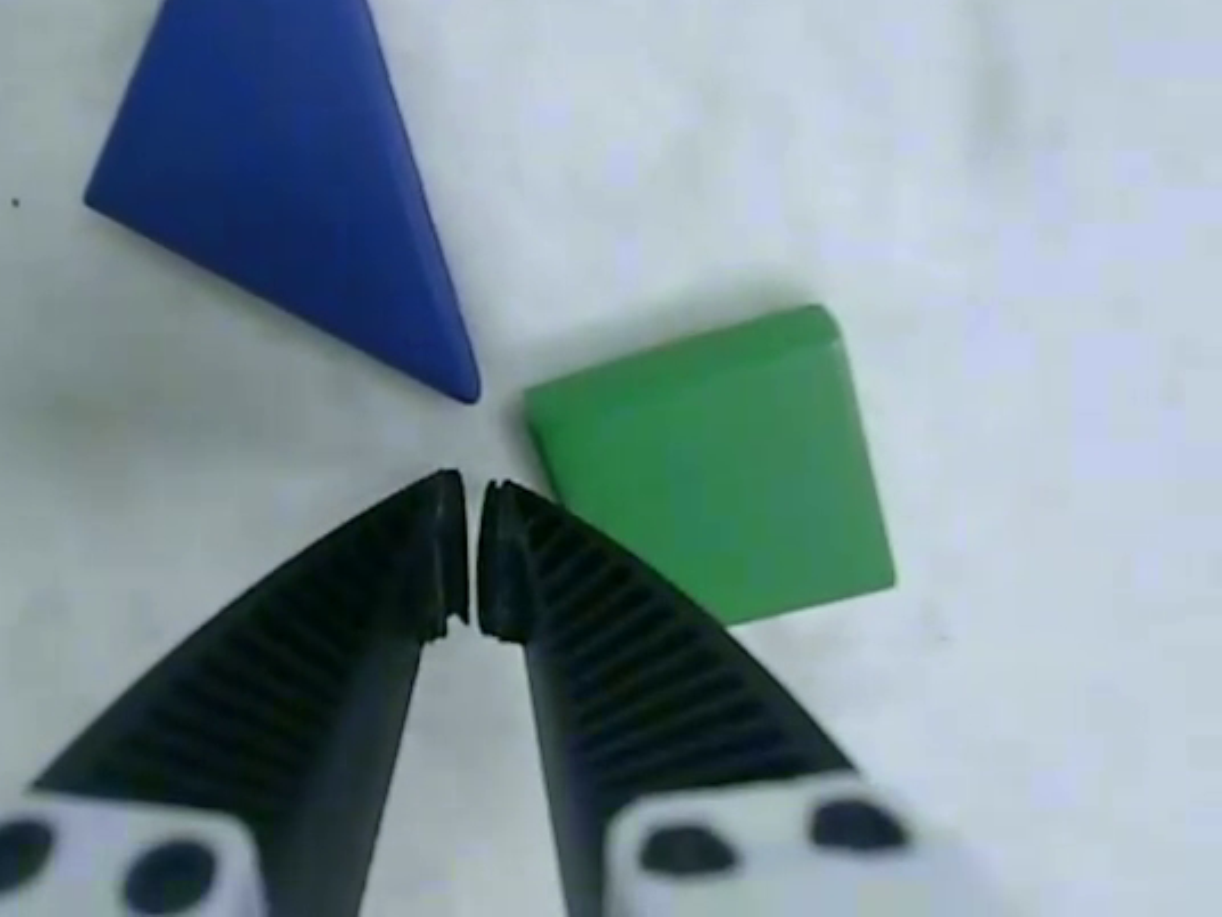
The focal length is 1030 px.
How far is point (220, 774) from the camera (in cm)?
8.4
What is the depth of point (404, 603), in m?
0.109
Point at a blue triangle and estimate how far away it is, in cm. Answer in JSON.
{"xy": [277, 142], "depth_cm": 10.4}
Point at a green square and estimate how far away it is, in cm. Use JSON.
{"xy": [719, 468], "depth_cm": 11.6}
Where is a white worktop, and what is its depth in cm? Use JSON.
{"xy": [949, 28], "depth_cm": 10.4}
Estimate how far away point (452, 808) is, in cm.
14.8
